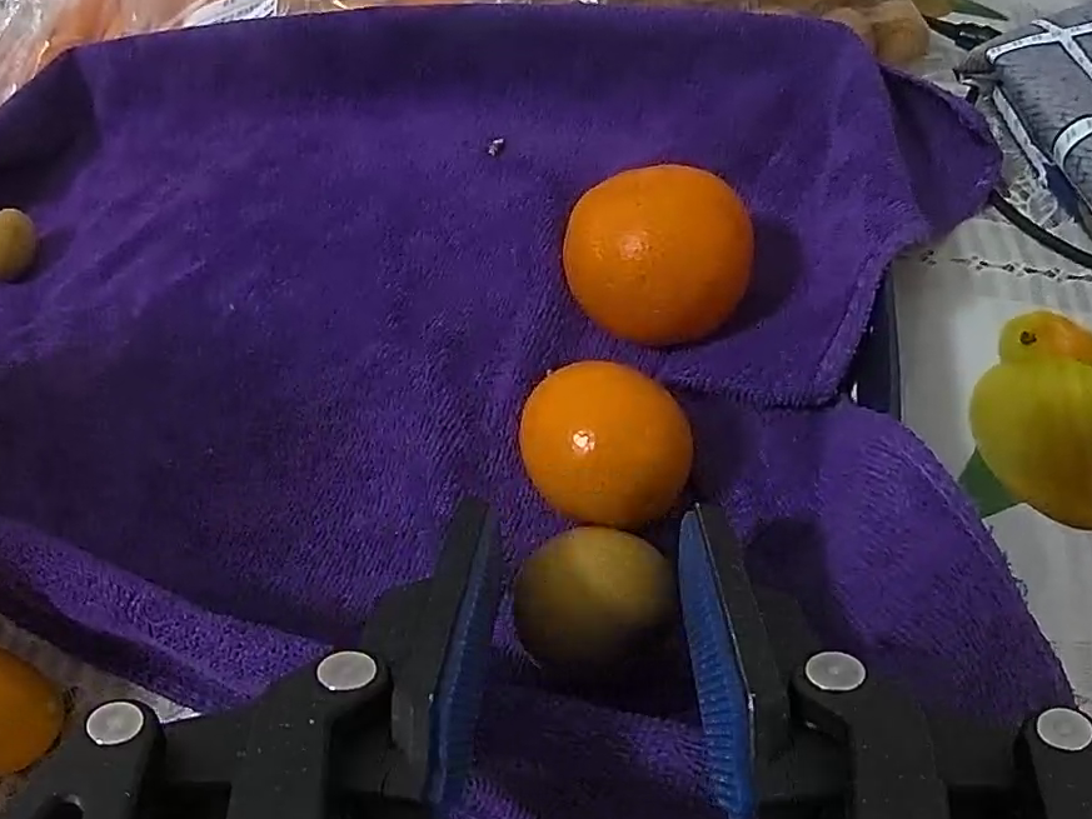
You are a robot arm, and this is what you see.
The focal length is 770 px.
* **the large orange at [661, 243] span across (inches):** 1.6
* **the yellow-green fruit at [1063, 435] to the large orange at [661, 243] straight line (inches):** 4.2
